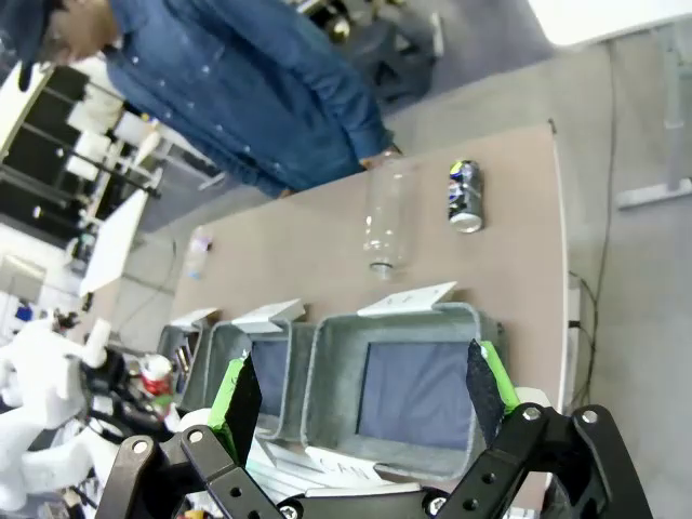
est. length of the dark can	120 millimetres.
camera range to the dark can	603 millimetres.
Euclidean the CAN basket @ (422, 401)–the dark can @ (465, 195)	330 millimetres.
